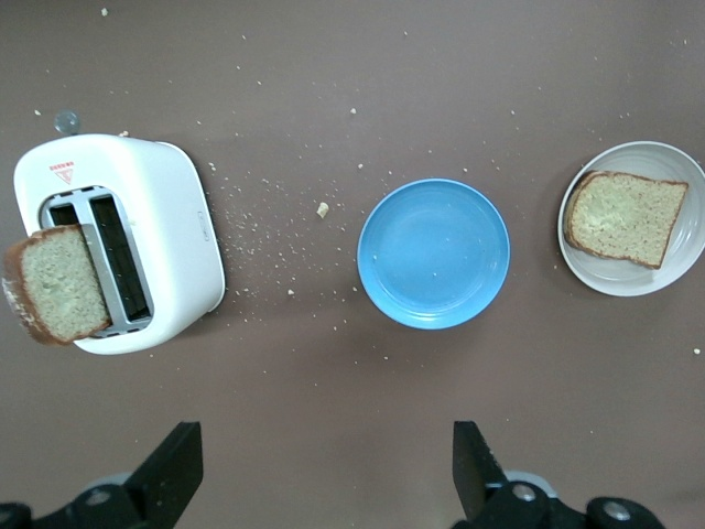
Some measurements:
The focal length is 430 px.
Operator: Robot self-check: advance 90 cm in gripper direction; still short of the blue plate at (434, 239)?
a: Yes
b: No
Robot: b
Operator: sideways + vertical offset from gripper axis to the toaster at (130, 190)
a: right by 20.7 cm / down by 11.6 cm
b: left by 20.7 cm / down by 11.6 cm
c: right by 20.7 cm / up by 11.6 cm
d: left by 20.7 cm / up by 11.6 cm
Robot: d
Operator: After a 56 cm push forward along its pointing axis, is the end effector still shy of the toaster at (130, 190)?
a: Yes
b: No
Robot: b
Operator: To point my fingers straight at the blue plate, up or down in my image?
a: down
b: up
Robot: b
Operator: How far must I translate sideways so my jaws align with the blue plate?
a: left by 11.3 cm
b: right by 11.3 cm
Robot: b
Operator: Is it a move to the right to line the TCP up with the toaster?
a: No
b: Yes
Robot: a
